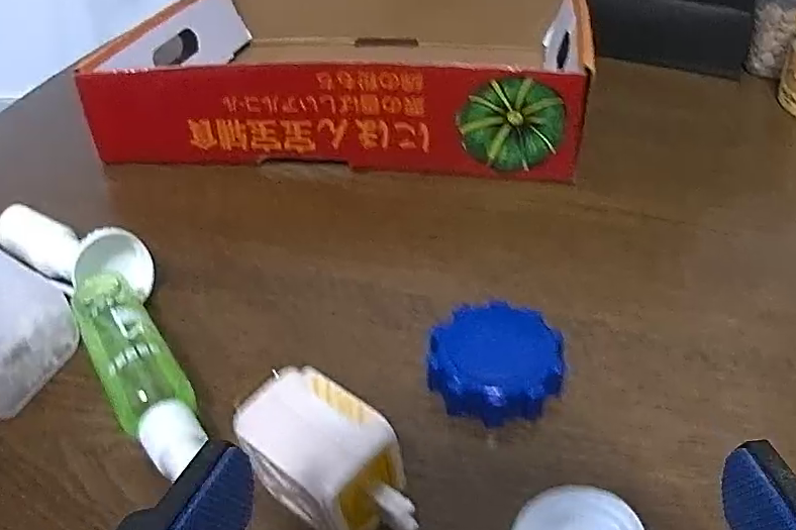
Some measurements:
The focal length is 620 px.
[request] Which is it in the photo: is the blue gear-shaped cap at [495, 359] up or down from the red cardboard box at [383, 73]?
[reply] down
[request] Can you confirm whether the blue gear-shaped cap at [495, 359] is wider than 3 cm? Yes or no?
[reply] yes
